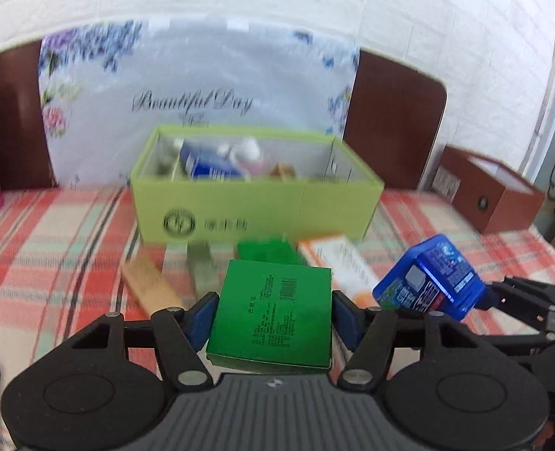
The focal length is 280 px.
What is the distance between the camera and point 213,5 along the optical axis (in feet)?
0.952

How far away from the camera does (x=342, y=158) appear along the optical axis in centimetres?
40.1

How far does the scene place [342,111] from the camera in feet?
1.341

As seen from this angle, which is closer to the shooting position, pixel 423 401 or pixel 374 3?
pixel 423 401

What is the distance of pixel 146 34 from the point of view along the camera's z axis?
10.83 inches

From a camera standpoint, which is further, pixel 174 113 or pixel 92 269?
pixel 174 113

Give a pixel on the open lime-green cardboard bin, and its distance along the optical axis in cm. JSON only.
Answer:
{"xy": [257, 214], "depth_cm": 29.6}

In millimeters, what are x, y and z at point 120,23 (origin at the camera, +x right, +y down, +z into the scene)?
(-210, -272, 257)

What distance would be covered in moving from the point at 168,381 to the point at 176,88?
37.3 centimetres

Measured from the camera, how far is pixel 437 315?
8.9cm

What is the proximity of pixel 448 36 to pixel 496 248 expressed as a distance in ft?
1.362

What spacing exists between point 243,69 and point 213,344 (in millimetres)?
349

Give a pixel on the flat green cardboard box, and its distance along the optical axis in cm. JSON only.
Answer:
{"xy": [272, 314], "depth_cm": 13.0}

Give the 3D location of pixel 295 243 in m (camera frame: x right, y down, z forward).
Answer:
(0.021, 0.022, 0.335)

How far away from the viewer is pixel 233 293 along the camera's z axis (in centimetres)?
13.8

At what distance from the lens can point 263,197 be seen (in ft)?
0.928

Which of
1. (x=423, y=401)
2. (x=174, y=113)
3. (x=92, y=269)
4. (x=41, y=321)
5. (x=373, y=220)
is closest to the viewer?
(x=423, y=401)

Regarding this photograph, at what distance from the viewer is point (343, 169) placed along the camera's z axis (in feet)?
1.314

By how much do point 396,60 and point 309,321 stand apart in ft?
1.450
